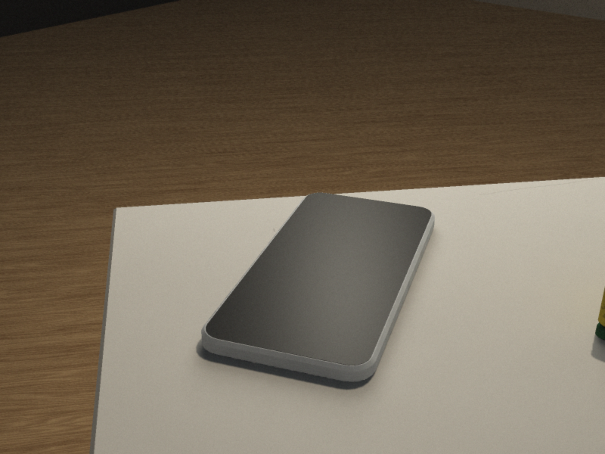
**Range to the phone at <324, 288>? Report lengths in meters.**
Around 0.371 m.

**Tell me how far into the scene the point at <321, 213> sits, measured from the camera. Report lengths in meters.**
Its depth is about 0.442 m.

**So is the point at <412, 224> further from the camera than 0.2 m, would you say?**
Yep

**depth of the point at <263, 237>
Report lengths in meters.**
0.434 m from the camera.

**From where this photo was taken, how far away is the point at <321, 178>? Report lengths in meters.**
Somewhere near 2.037 m.

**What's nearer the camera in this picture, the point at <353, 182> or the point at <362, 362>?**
The point at <362, 362> is the nearer one.

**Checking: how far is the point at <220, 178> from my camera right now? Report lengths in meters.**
Estimated at 2.032 m.

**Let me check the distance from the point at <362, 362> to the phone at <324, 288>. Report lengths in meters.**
I get 0.058 m.

